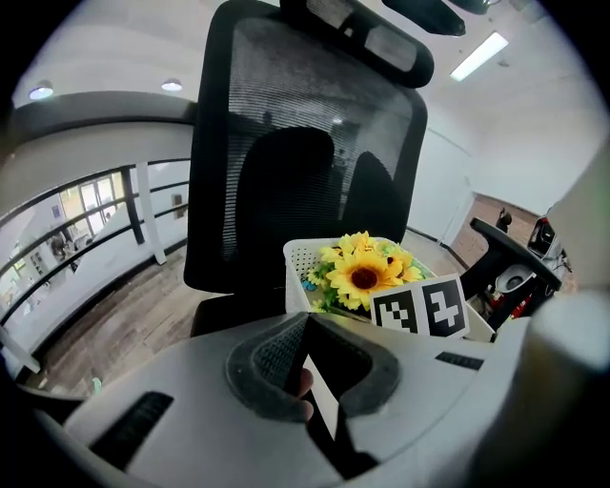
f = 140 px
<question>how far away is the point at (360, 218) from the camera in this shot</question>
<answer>About 27.5 centimeters from the camera.</answer>
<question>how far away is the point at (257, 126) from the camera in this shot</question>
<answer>About 14.9 centimeters from the camera.</answer>
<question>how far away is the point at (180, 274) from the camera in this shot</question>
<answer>About 70.6 centimeters from the camera.</answer>
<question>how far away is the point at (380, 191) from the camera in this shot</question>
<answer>About 26.7 centimeters from the camera.</answer>
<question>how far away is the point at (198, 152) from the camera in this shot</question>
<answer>About 13.0 centimeters from the camera.</answer>
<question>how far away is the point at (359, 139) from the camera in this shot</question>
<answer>About 21.1 centimeters from the camera.</answer>
